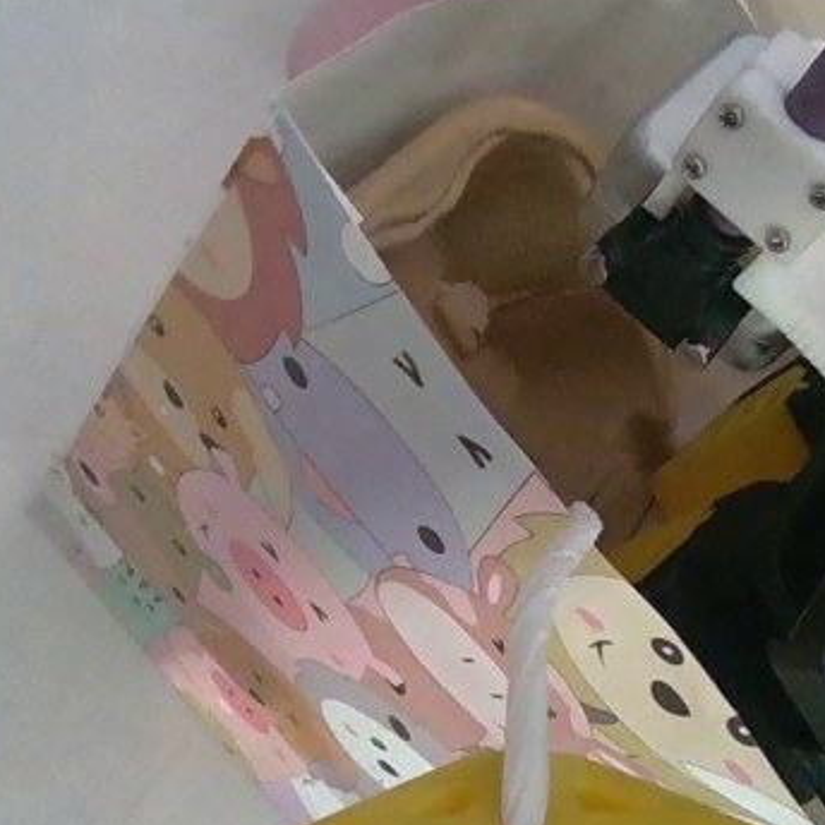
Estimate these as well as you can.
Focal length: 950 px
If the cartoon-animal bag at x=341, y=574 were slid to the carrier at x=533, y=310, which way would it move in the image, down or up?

Up.

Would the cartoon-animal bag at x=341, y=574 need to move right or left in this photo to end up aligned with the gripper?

Right.

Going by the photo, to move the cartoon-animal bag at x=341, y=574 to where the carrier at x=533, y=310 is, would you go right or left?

Right.

